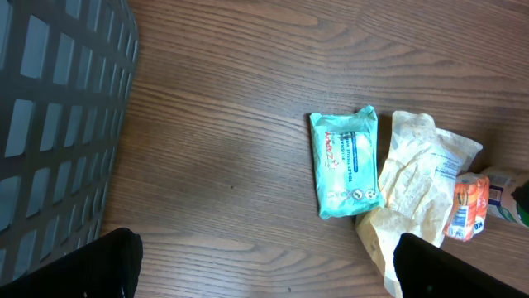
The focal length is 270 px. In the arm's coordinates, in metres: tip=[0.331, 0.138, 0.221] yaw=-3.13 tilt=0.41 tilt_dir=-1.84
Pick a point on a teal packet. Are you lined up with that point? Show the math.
Teal packet: pixel (344, 133)
Going straight down, the gripper lands at: (242, 165)
Offset right in the picture: about 0.114 m
Offset up in the picture: about 0.039 m
Picture right, in the arm's axes = (cos(yaw), sin(yaw)) = (cos(-3.13), sin(-3.13)) = (-1.000, -0.012)
Picture up, in the arm's axes = (-sin(yaw), cos(yaw)) = (0.012, -1.000)
Move = offset right * picture right + offset up * picture up = 0.114 * (-1.000, -0.012) + 0.039 * (0.012, -1.000) = (-0.114, -0.040) m
Target = tip + move = (0.331, 0.138) + (-0.114, -0.040) = (0.217, 0.098) m
Length of the move = sqrt((-0.114)^2 + (-0.040)^2) = 0.121 m
Lined up (within 0.02 m)? 0.121 >= 0.02, so no
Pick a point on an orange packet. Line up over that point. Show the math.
Orange packet: pixel (465, 223)
Going straight down, the gripper lands at: (242, 165)
Offset right in the picture: about 0.257 m
Offset up in the picture: about -0.064 m
Picture right, in the arm's axes = (cos(yaw), sin(yaw)) = (cos(-3.13), sin(-3.13)) = (-1.000, -0.012)
Picture up, in the arm's axes = (-sin(yaw), cos(yaw)) = (0.012, -1.000)
Move = offset right * picture right + offset up * picture up = 0.257 * (-1.000, -0.012) + (-0.064) * (0.012, -1.000) = (-0.258, 0.061) m
Target = tip + move = (0.331, 0.138) + (-0.258, 0.061) = (0.073, 0.199) m
Length of the move = sqrt((-0.258)^2 + 0.061^2) = 0.265 m
Already lined up (within 0.02 m)? 0.265 >= 0.02, so no
